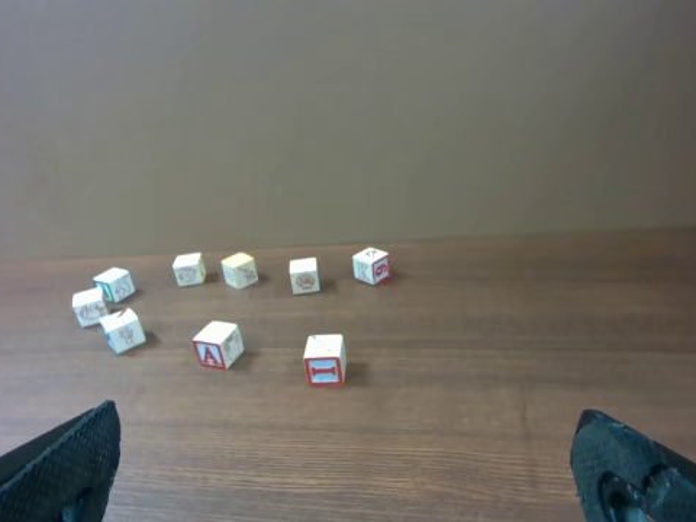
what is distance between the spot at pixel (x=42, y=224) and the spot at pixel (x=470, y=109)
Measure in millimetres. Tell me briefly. Best guess: 614 mm.
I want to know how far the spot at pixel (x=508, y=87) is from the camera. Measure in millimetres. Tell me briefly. Close to 522 mm.
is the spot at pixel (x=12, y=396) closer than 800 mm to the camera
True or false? True.
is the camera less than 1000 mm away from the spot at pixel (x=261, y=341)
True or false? True.
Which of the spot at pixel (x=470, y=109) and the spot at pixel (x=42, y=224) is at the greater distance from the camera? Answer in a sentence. I think the spot at pixel (x=42, y=224).
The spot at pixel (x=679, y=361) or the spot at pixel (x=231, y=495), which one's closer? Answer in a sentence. That's the spot at pixel (x=231, y=495).
